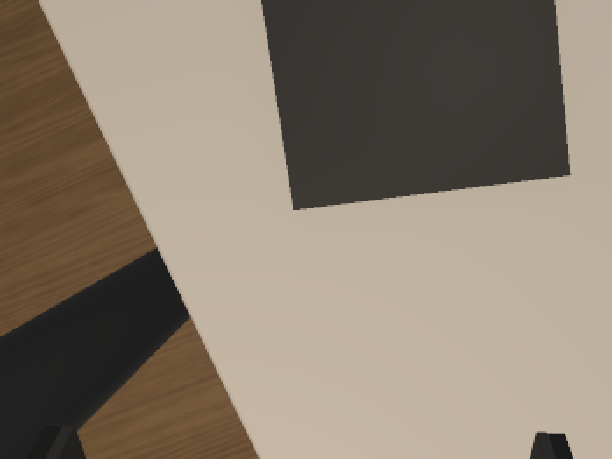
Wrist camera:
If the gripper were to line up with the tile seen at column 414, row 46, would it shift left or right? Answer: right
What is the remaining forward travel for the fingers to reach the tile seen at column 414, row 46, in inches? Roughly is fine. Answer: roughly 5 inches
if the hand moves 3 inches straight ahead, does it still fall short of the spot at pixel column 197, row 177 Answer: yes
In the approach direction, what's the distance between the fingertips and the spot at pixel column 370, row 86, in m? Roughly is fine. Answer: roughly 0.13 metres
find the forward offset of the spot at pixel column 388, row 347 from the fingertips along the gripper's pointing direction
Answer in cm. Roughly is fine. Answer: roughly 10 centimetres
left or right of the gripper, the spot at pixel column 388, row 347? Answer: right
